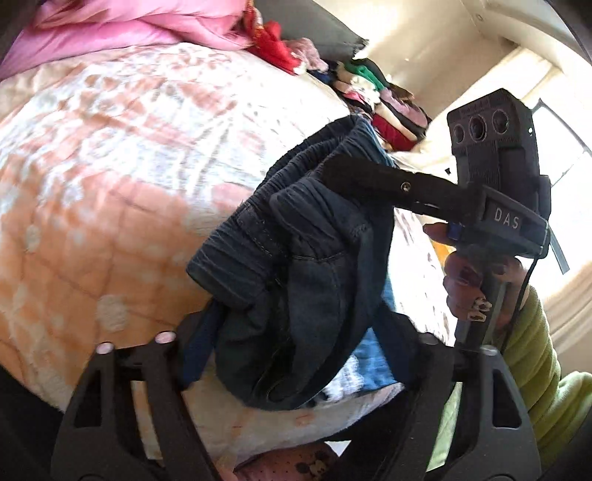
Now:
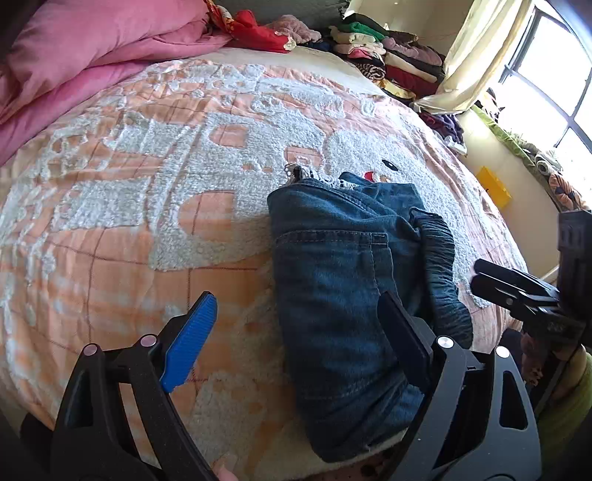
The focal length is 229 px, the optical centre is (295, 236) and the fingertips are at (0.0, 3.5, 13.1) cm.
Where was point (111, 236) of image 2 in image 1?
[147, 190]
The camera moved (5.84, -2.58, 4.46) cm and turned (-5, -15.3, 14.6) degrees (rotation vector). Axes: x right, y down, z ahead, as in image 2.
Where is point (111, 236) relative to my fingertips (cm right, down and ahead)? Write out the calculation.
In image 1: (147, 190)
Lens distortion: too large to triangulate
Depth by eye ≈ 13.3 cm
Right of the camera ≈ -14.1 cm
Down from the camera ≈ 0.0 cm
From the fingertips = (right, down, depth) - fingertips = (-14.1, 0.0, 13.3) - (0.0, 3.5, 13.1) = (-14.1, -3.5, 0.2) cm
Is that point where the fingertips would close? no
